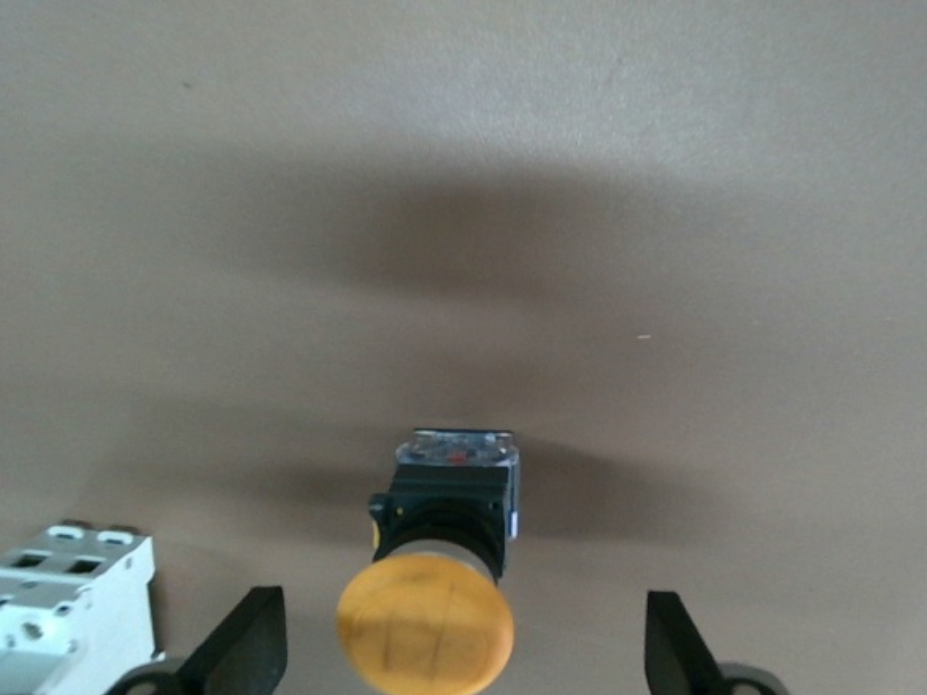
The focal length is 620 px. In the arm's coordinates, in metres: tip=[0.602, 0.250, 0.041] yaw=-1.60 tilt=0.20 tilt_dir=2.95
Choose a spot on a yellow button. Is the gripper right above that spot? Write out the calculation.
Yellow button: pixel (426, 627)
Spot straight below the gripper: (471, 606)
Gap right in the picture: about -0.007 m
Gap up in the picture: about 0.019 m (as if seen from straight overhead; perspective puts the point's pixel below the landing spot)
Picture right, in the arm's axes = (cos(yaw), sin(yaw)) = (cos(-1.60), sin(-1.60)) = (-0.029, -1.000)
Picture up, in the arm's axes = (-sin(yaw), cos(yaw)) = (1.000, -0.029)
Move = gap right * picture right + gap up * picture up = -0.007 * (-0.029, -1.000) + 0.019 * (1.000, -0.029) = (0.019, 0.006) m
Target = tip + move = (0.602, 0.250) + (0.019, 0.006) = (0.621, 0.256) m
Length of the move = sqrt(0.019^2 + 0.006^2) = 0.01992 m
Lined up (within 0.02 m)? 0.01992 < 0.02, so yes
